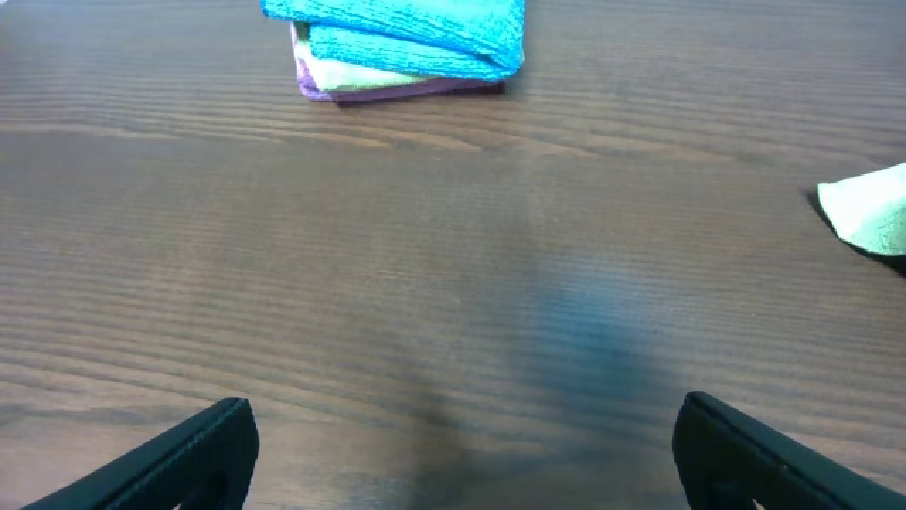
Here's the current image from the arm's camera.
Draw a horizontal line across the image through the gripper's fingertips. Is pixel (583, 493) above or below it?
below

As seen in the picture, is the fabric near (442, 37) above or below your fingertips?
above

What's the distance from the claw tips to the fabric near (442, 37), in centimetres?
around 24.7 centimetres

